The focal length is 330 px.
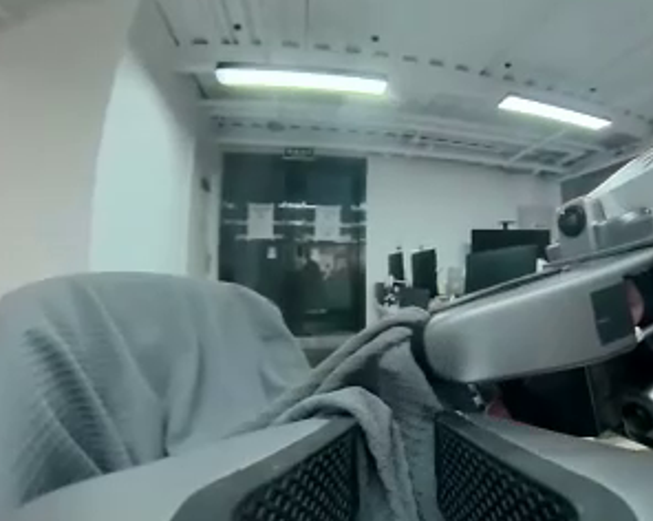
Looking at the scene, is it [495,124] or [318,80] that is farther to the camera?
[495,124]

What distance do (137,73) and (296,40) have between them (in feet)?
3.936

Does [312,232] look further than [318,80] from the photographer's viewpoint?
Yes

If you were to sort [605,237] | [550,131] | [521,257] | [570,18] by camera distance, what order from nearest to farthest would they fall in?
[605,237], [521,257], [570,18], [550,131]

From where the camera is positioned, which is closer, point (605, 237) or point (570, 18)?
point (605, 237)

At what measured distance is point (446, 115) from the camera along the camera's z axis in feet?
11.046

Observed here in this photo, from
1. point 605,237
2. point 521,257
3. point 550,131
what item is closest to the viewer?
point 605,237

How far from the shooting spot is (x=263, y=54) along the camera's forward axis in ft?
8.111

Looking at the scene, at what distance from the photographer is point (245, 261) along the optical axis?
4.335 meters

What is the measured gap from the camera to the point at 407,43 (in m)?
2.279

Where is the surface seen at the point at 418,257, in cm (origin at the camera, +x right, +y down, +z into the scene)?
(71.8, -2.4, 255.9)

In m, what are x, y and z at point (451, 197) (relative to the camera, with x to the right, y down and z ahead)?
(1.724, -0.887, 4.380)

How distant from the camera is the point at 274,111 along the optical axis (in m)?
3.313

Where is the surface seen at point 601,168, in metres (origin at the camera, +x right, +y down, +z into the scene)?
(3.654, -1.249, 3.454)

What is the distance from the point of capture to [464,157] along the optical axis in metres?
4.056

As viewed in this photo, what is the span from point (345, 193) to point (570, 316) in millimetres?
4403

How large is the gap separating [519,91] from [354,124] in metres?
1.904

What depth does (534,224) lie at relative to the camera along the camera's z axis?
4.425 m

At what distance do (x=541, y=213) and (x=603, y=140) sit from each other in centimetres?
150.7

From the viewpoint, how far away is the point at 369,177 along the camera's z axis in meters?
4.346

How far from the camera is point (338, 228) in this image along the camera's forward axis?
4.383m

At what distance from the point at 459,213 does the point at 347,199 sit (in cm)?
159.3

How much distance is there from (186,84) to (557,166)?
4.835m
